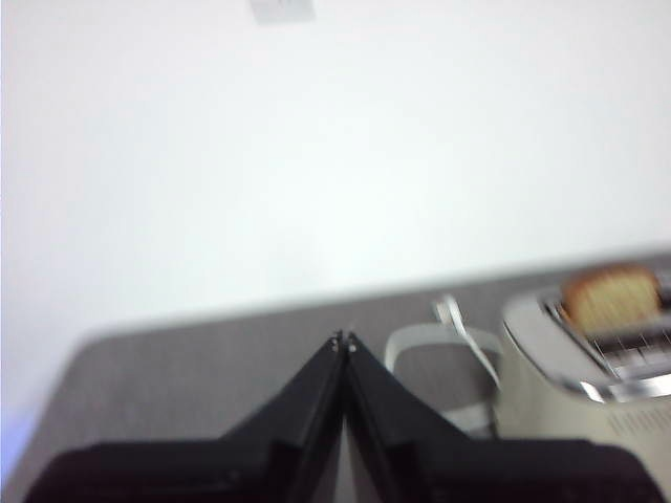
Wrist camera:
Which of the spot at pixel (385, 444) and the spot at pixel (449, 311) is at the greater distance from the camera? Answer: When the spot at pixel (385, 444) and the spot at pixel (449, 311) are compared by camera distance, the farther is the spot at pixel (449, 311).
If I drew a straight line from the spot at pixel (27, 322) to the spot at pixel (122, 216), how long would it be? Round it. Answer: The distance of the spot at pixel (27, 322) from the spot at pixel (122, 216) is about 25 cm.
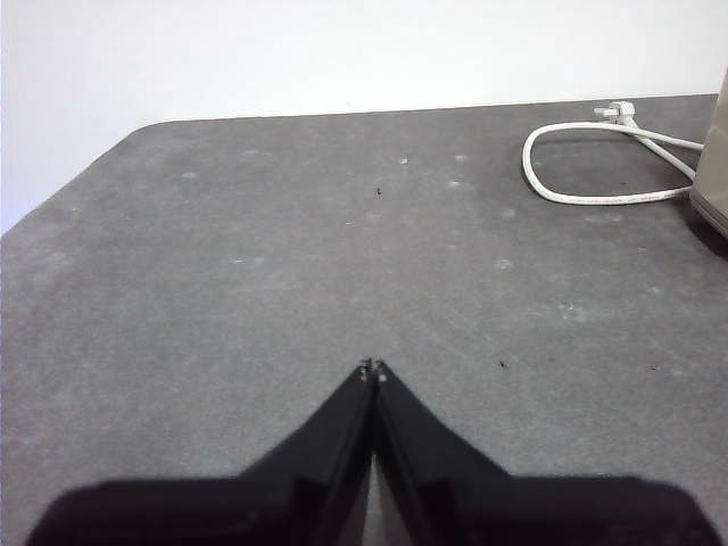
Which of the spot at pixel (512, 308) and the spot at pixel (711, 513) is at the greater distance from the camera? Answer: When the spot at pixel (512, 308) and the spot at pixel (711, 513) are compared by camera distance, the farther is the spot at pixel (512, 308).
If I drew a straight line from the spot at pixel (711, 513) to the spot at pixel (512, 308), how long would it be? Round it. Answer: The distance of the spot at pixel (711, 513) from the spot at pixel (512, 308) is about 16 cm.
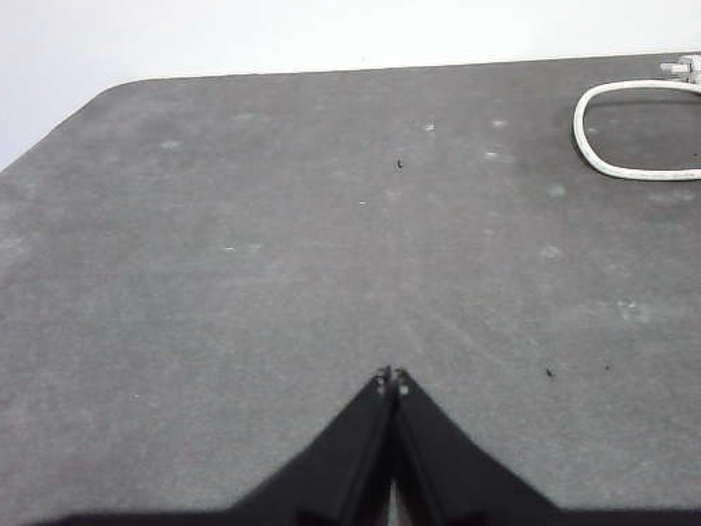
Which of the spot at pixel (139, 365) and the spot at pixel (97, 36) is at the greater distance from the camera? Answer: When the spot at pixel (139, 365) and the spot at pixel (97, 36) are compared by camera distance, the farther is the spot at pixel (97, 36).
If I drew a straight line from the spot at pixel (400, 66) to the spot at pixel (485, 53), how long would it be? Round it. Answer: The distance of the spot at pixel (400, 66) from the spot at pixel (485, 53) is about 10 cm.
